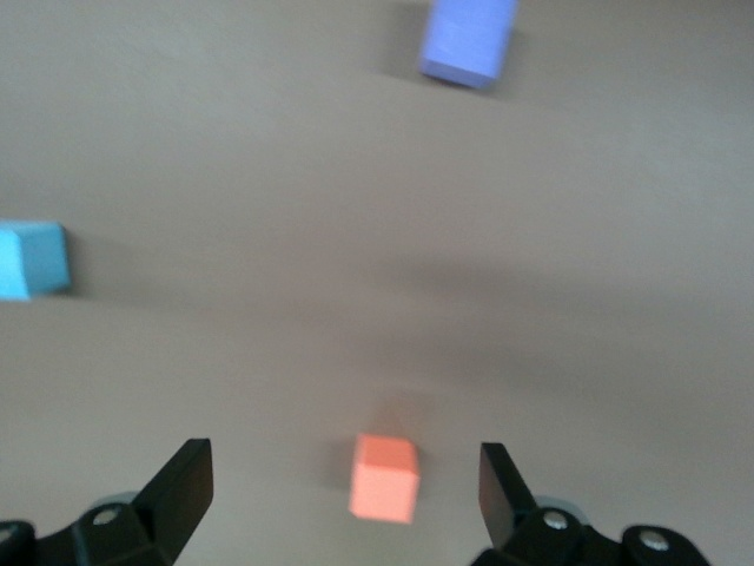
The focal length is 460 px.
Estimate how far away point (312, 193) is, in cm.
45.9
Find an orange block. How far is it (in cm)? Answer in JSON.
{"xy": [385, 466], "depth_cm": 48.7}
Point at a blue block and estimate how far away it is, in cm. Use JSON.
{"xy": [467, 35], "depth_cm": 36.7}
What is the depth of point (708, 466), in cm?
55.0
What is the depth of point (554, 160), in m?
0.45
